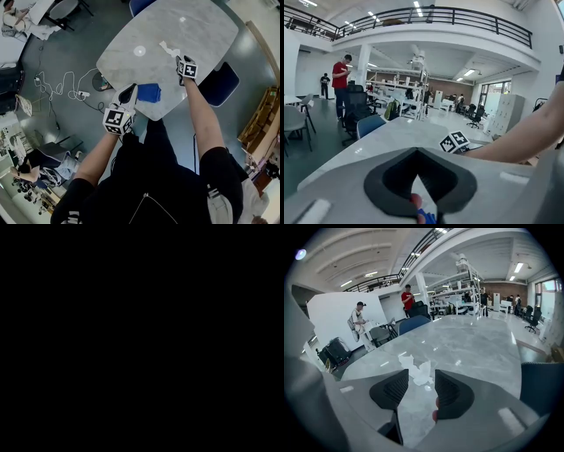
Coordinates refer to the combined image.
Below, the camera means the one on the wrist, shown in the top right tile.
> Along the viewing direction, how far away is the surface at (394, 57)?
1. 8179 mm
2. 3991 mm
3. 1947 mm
2
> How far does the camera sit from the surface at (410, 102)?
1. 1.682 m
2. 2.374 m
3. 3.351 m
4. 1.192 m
2
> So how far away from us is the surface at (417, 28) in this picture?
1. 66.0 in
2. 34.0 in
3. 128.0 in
1
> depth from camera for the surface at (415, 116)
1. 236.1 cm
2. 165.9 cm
1
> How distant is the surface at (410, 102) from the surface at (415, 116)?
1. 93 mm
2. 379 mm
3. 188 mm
2
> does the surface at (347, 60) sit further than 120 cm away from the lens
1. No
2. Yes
2
